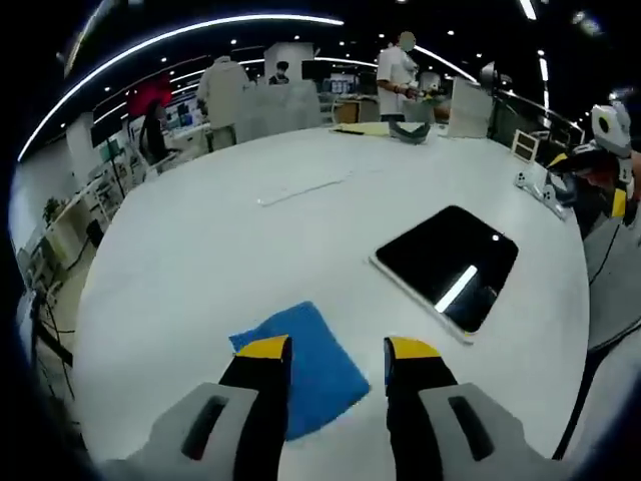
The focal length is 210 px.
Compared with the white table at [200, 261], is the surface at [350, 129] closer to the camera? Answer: nope
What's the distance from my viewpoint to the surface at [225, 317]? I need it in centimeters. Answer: 19.8 cm
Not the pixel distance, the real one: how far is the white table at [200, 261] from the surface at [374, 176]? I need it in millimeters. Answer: 378 mm
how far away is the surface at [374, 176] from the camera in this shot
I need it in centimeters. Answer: 44.6 cm
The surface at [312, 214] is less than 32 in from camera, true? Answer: yep
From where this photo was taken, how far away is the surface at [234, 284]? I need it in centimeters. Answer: 23.2 cm
